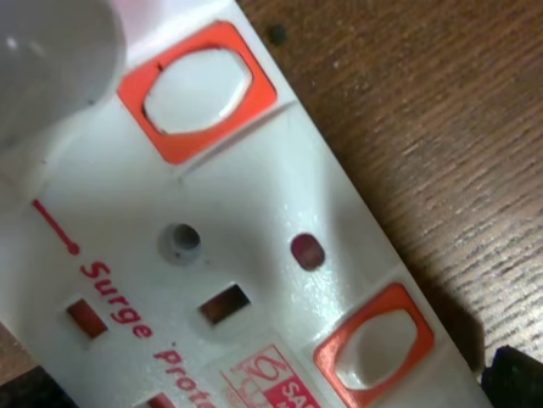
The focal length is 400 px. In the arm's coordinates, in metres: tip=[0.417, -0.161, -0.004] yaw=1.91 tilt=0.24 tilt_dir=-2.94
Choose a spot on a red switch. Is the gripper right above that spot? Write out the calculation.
Red switch: at (367, 345)
Where the gripper would land: (302, 363)
Gap right in the image ≈ 0.012 m
Gap up in the image ≈ 0.015 m
Image right, in the arm's axes = (cos(yaw), sin(yaw)) = (cos(1.91), sin(1.91)) = (-0.333, 0.943)
Image up, in the arm's axes = (-sin(yaw), cos(yaw)) = (-0.943, -0.333)
Move = gap right × image right + gap up × image up = 0.012 × (-0.333, 0.943) + 0.015 × (-0.943, -0.333) = (-0.018, 0.006) m
Goal = tip + move = (0.417, -0.161) + (-0.018, 0.006) = (0.399, -0.155) m
Distance to move = √((-0.018)² + 0.006²) = 0.019 m
Lined up (within 0.02 m)? 0.019 < 0.02, so yes
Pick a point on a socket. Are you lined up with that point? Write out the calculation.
Socket: at (222, 268)
Where the gripper would land: (302, 363)
Gap right in the image ≈ -0.014 m
Gap up in the image ≈ 0.030 m
Image right, in the arm's axes = (cos(yaw), sin(yaw)) = (cos(1.91), sin(1.91)) = (-0.333, 0.943)
Image up, in the arm's axes = (-sin(yaw), cos(yaw)) = (-0.943, -0.333)
Move = gap right × image right + gap up × image up = -0.014 × (-0.333, 0.943) + 0.030 × (-0.943, -0.333) = (-0.024, -0.023) m
Goal = tip + move = (0.417, -0.161) + (-0.024, -0.023) = (0.393, -0.184) m
Distance to move = √((-0.024)² + (-0.023)²) = 0.033 m
Lined up (within 0.02 m)? 0.033 ≥ 0.02, so no
